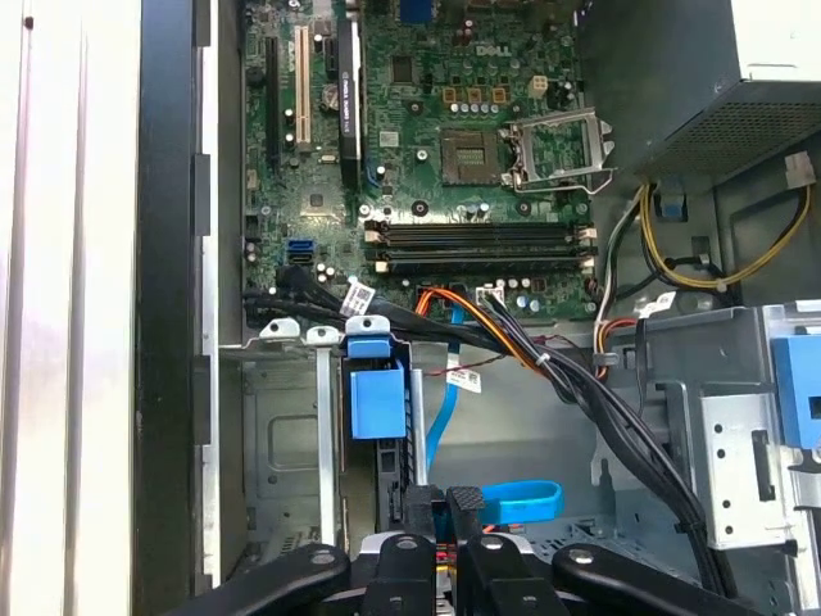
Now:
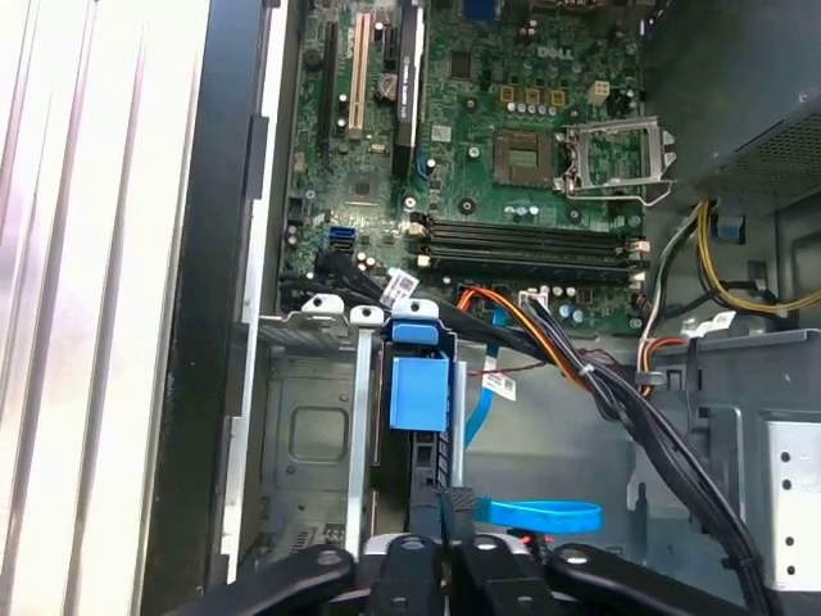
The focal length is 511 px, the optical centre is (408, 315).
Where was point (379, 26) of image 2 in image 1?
[318, 37]
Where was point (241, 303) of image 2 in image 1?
[201, 337]
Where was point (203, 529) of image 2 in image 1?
[184, 552]
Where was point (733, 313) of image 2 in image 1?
[673, 293]
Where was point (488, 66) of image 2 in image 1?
[429, 68]
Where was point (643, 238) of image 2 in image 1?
[590, 224]
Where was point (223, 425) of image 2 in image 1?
[195, 454]
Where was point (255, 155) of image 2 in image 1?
[200, 194]
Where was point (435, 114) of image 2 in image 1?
[381, 121]
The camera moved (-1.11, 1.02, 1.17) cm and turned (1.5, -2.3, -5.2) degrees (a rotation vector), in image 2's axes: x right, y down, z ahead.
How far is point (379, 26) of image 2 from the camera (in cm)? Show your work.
In image 1: (318, 37)
Lens distortion: small
With the camera's turn undone = (318, 37) rotated by (-1.5, 2.3, 5.2) degrees = (364, 50)
Disparity in y = 50 - 26 = 24 px
Pixels from centre = 50 - 315 = -265 px
Depth = (focal length × move down - pixels from centre × move ahead) / disparity = (511 × 1.02 - (-265) × 1.17) / 24 = (521.22 - (-310.05)) / 24 = 831.27 / 24 = 34.6 cm
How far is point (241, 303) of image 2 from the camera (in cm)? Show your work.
In image 1: (201, 337)
Lens distortion: small
With the camera's turn undone = (201, 337) rotated by (-1.5, 2.3, 5.2) degrees = (223, 332)
Disparity in y = 332 - 303 = 29 px
Pixels from centre = 332 - 315 = 17 px
Depth = (focal length × move down - pixels from centre × move ahead) / disparity = (511 × 1.02 - 17 × 1.17) / 29 = (521.22 - 19.89) / 29 = 501.33 / 29 = 17.3 cm
